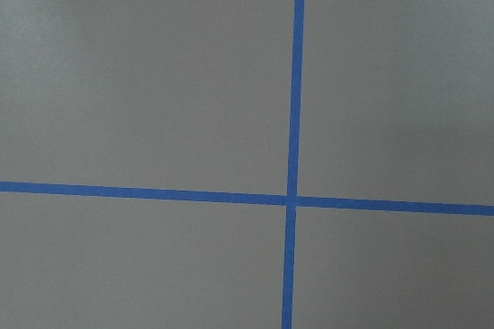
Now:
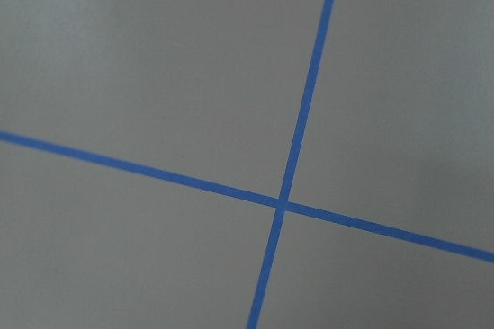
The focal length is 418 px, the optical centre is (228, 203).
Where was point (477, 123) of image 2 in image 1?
[475, 77]
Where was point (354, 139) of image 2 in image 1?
[352, 119]
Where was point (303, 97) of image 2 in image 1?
[292, 86]
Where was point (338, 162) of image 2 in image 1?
[341, 145]
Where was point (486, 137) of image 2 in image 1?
[487, 90]
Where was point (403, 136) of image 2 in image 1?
[402, 105]
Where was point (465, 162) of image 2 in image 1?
[470, 119]
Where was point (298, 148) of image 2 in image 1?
[297, 140]
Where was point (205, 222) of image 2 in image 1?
[217, 235]
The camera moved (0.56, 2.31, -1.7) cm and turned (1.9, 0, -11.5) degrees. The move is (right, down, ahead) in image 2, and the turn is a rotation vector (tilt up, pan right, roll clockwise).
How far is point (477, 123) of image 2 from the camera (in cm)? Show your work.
Match in image 1: (475, 77)
Lens distortion: small
Corrected for the turn = (475, 77) rotated by (-1.9, 0, 11.5) degrees = (492, 143)
Shift in y = 143 - 123 = 20 px
Pixels from centre = 143 - 203 = -60 px
Depth = (focal length × move down - pixels from centre × move ahead) / shift = (418 × 2.31 - (-60) × (-1.7)) / 20 = (965.58 - 102) / 20 = 863.58 / 20 = 43.2 cm
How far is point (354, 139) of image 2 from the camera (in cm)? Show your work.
Match in image 1: (352, 119)
Lens distortion: small
Corrected for the turn = (352, 119) rotated by (-1.9, 0, 11.5) degrees = (364, 159)
Shift in y = 159 - 139 = 20 px
Pixels from centre = 159 - 203 = -44 px
Depth = (focal length × move down - pixels from centre × move ahead) / shift = (418 × 2.31 - (-44) × (-1.7)) / 20 = (965.58 - 74.8) / 20 = 890.78 / 20 = 44.5 cm
